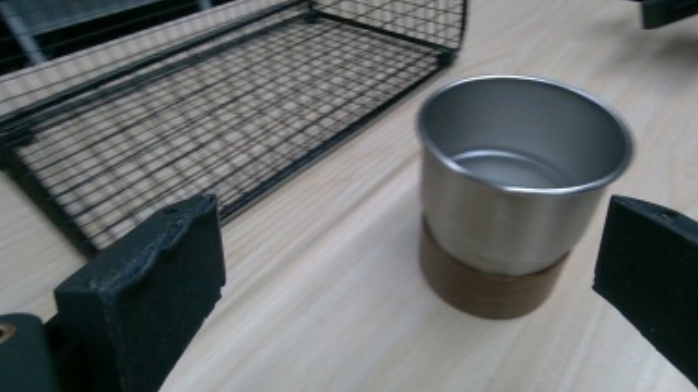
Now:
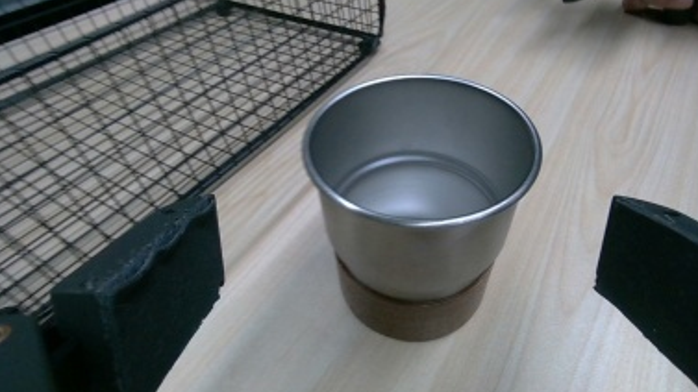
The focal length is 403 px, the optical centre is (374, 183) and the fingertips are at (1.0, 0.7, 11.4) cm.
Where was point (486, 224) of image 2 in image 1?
[570, 203]
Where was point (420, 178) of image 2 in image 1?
[504, 173]
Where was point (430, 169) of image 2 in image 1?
[514, 166]
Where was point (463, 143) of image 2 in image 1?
[550, 142]
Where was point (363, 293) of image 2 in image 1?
[449, 263]
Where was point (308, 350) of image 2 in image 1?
[388, 314]
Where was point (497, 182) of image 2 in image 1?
[580, 179]
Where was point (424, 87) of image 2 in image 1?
[521, 88]
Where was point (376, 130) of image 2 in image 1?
[473, 122]
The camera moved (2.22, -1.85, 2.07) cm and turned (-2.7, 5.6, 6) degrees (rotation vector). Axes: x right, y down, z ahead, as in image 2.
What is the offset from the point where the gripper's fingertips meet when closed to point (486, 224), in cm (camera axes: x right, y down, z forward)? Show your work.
In image 1: (570, 203)
Lens distortion: small
With the camera's turn undone = (570, 203) rotated by (2.7, -5.6, -6) degrees = (523, 166)
Disparity in y = 166 − 224 = -58 px
Pixels from centre = 166 − 183 = -17 px
Depth = (focal length × move down − pixels from centre × move ahead) ÷ disparity = (403 × (-1.85) − (-17) × 2.07) ÷ (-58) = (-745.55 − (-35.19)) ÷ (-58) = -710.36 ÷ (-58) = 12.2 cm
Right of the camera = (x − centre x) × depth ÷ focal length = (486 − 374) × 12.2 ÷ 403 = 3.4 cm
Down from the camera = (y − centre y) × depth ÷ focal length = (224 − 183) × 12.2 ÷ 403 = 1.2 cm
Offset = (right, down, depth) − fingertips = (3.4, 1.2, 12.2) − (1.0, 0.7, 11.4) = (2.4, 0.5, 0.8) cm
Between the fingers? maybe
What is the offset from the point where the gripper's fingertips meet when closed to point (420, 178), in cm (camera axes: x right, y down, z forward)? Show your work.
In image 1: (504, 173)
Lens distortion: small
With the camera's turn undone = (504, 173) rotated by (2.7, -5.6, -6) degrees = (459, 143)
Disparity in x = 459 − 420 = 39 px
Pixels from centre = 459 − 374 = 85 px
Depth = (focal length × move right − pixels from centre × move ahead) ÷ disparity = (403 × 2.22 − 85 × 2.07) ÷ 39 = (894.66 − 175.95) ÷ 39 = 718.71 ÷ 39 = 18.4 cm
Right of the camera = (x − centre x) × depth ÷ focal length = (420 − 374) × 18.4 ÷ 403 = 2.1 cm
Down from the camera = (y − centre y) × depth ÷ focal length = (178 − 183) × 18.4 ÷ 403 = -0.2 cm
Offset = (right, down, depth) − fingertips = (2.1, -0.2, 18.4) − (1.0, 0.7, 11.4) = (1.1, -0.9, 7.0) cm
Between the fingers? no
